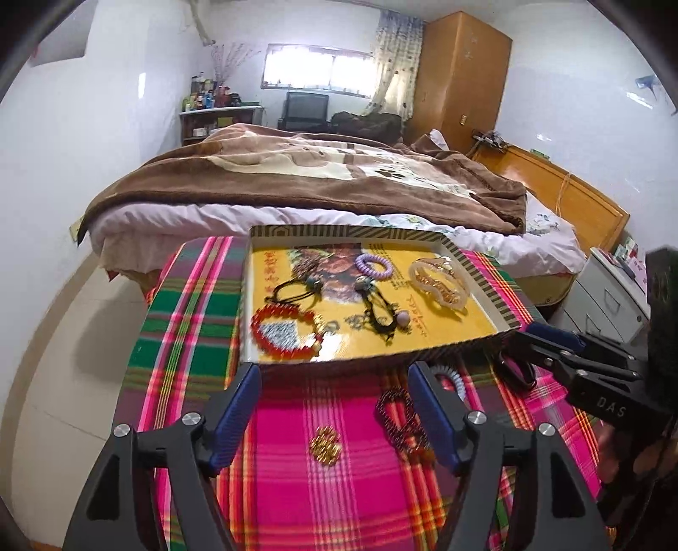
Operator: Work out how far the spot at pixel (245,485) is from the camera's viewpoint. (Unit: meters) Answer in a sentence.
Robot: The distance between the lens and the spot at pixel (245,485) is 0.145 meters.
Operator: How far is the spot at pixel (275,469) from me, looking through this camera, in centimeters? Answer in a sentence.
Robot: The spot at pixel (275,469) sits 16.0 centimeters from the camera.
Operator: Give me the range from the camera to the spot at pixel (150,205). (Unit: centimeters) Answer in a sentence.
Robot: The spot at pixel (150,205) has a depth from the camera of 47.3 centimeters.
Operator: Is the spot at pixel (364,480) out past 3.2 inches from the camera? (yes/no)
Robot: Yes
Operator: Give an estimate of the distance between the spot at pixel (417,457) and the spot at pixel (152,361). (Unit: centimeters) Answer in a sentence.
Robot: A string stretched from the spot at pixel (417,457) to the spot at pixel (152,361) would measure 25.8 centimeters.
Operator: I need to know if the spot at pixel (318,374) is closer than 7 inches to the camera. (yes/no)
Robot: No
